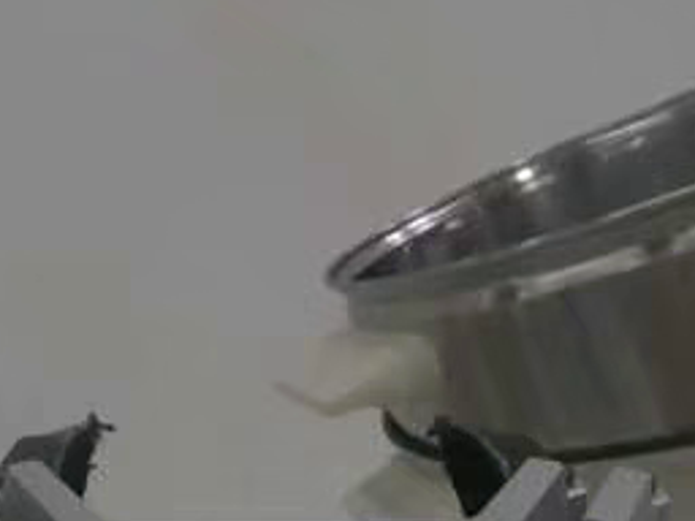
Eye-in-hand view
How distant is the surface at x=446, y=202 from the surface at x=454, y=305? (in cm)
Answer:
My estimate is 20.3 cm.
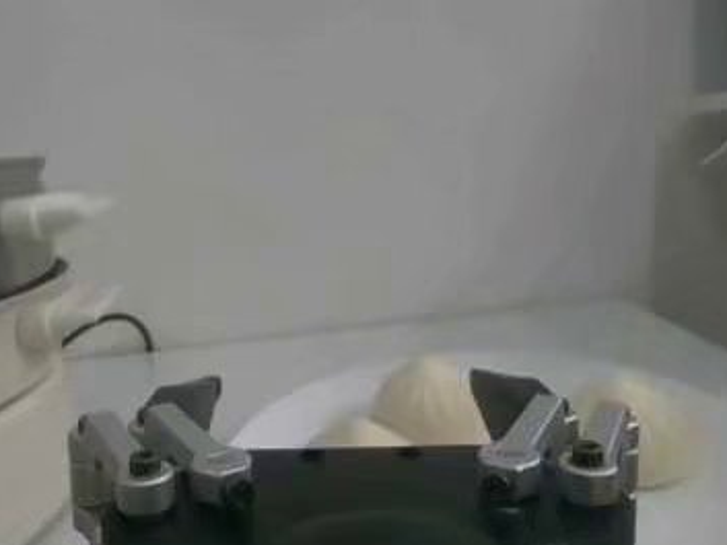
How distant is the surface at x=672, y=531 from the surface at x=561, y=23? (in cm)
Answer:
My estimate is 58.2 cm.
